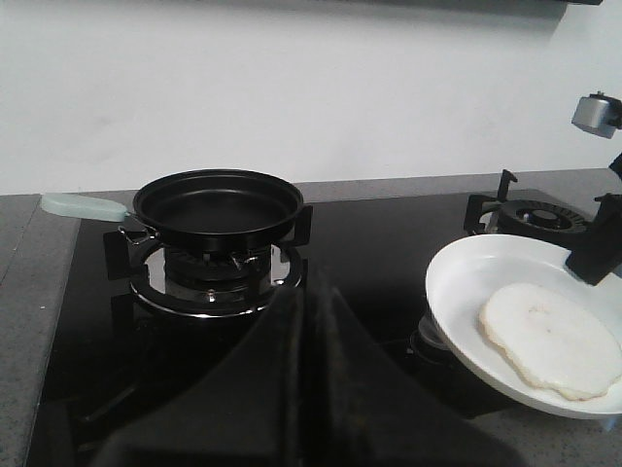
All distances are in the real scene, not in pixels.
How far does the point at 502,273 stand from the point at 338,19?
18.46 inches

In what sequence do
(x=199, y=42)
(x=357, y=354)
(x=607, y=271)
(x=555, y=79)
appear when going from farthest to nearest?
1. (x=555, y=79)
2. (x=199, y=42)
3. (x=607, y=271)
4. (x=357, y=354)

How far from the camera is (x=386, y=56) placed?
2.531 feet

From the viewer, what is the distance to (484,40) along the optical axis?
81.9cm

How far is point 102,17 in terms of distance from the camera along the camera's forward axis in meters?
0.616

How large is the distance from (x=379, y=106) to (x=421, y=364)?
1.663 feet

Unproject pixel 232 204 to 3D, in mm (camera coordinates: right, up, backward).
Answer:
(-90, 8, -542)

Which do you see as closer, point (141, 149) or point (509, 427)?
point (509, 427)

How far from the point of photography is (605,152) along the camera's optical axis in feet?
3.376

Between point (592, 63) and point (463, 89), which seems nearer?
point (463, 89)

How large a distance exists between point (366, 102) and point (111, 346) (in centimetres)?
55.7

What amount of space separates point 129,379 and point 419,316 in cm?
26.1

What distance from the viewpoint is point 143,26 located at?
0.637 metres

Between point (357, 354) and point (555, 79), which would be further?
point (555, 79)

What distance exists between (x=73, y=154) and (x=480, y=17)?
2.209ft

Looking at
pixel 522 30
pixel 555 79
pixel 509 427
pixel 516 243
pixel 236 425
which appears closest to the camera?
pixel 236 425

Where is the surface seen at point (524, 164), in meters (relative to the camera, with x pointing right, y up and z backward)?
(0.428, 0.095, -0.966)

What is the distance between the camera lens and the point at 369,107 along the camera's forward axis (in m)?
0.798

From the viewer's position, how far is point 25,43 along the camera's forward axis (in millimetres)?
600

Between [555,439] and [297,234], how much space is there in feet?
1.030

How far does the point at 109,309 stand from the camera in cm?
43.9

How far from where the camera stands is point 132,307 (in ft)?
1.458

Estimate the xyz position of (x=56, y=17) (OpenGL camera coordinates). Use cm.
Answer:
(-31.8, 24.3, -59.9)
